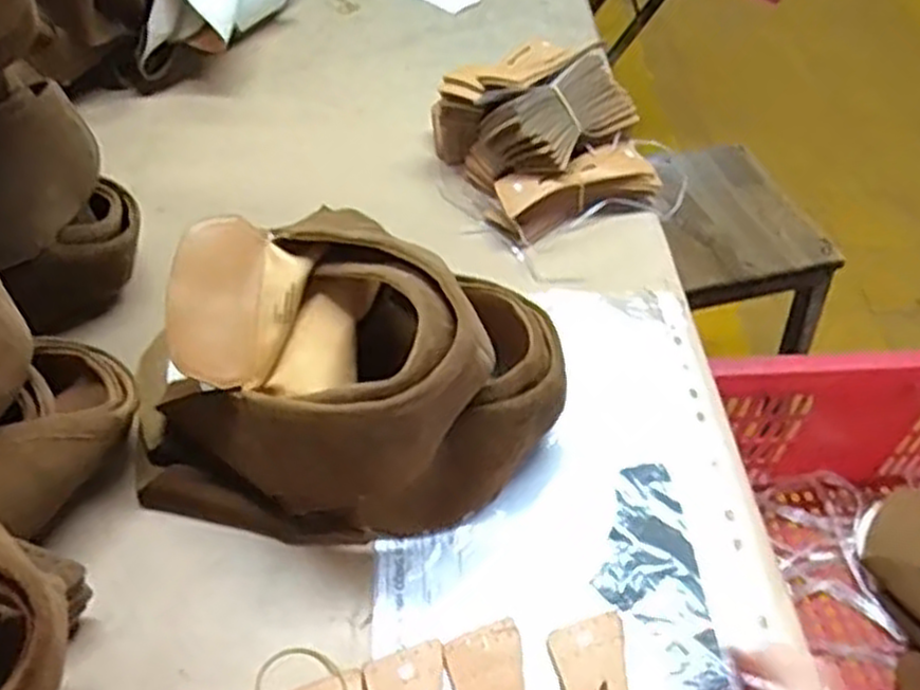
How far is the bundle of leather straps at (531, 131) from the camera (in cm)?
68.9
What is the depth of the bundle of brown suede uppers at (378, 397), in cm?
49.3
